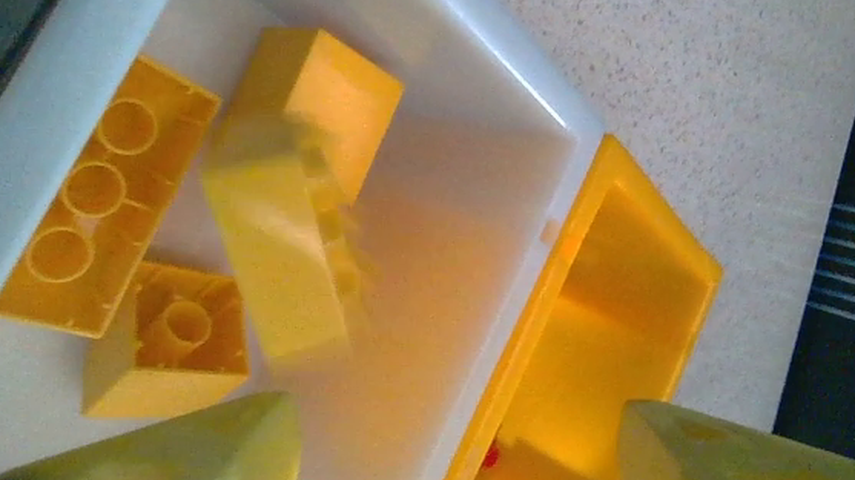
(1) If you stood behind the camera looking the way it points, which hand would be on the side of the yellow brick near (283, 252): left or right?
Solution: Left.
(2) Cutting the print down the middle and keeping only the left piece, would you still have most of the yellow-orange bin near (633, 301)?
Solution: No.
